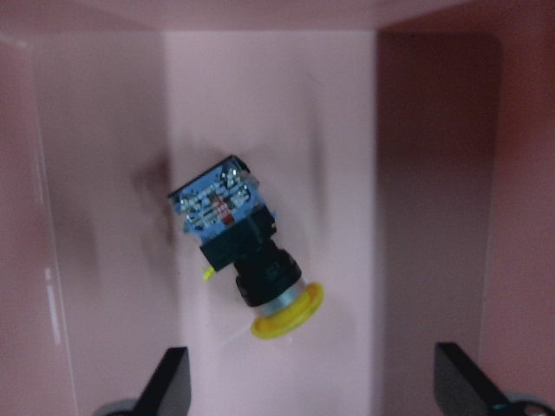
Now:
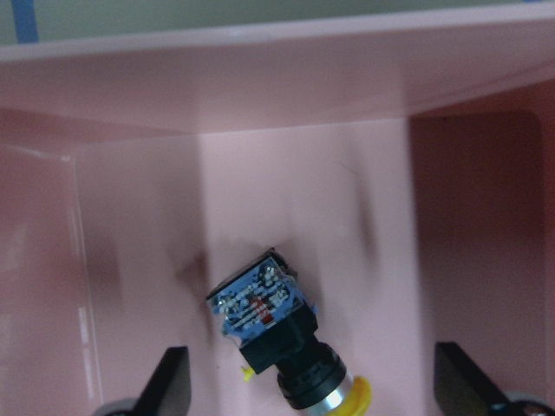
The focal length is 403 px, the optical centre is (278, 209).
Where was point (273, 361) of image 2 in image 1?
[232, 260]
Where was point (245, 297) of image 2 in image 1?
[207, 196]
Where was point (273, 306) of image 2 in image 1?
[234, 206]
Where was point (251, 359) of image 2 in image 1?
[211, 256]
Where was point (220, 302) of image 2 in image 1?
[182, 200]
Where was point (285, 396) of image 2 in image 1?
[243, 295]
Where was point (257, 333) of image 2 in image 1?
[217, 232]
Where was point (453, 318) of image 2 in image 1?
[403, 232]
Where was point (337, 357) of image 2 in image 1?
[294, 261]
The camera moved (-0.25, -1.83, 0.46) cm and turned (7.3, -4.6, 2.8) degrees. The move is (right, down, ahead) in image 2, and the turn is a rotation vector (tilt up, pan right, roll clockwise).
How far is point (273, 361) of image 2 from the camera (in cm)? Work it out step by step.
In image 1: (232, 260)
Lens distortion: small
Without the rotation = (232, 260) rotated by (-7.3, 4.6, -2.8) degrees = (268, 314)
Disparity in y = 314 - 361 = -47 px
Pixels from centre = 314 - 209 = 105 px
Depth = (focal length * move down - pixels from centre * move ahead) / disparity = (403 * (-1.83) - 105 * 0.46) / (-47) = (-737.49 - 48.3) / (-47) = -785.79 / (-47) = 16.7 cm
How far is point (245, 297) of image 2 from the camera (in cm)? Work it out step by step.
In image 1: (207, 196)
Lens distortion: small
Without the rotation = (207, 196) rotated by (-7.3, 4.6, -2.8) degrees = (240, 250)
Disparity in y = 250 - 297 = -47 px
Pixels from centre = 250 - 209 = 41 px
Depth = (focal length * move down - pixels from centre * move ahead) / disparity = (403 * (-1.83) - 41 * 0.46) / (-47) = (-737.49 - 18.86) / (-47) = -756.35 / (-47) = 16.1 cm
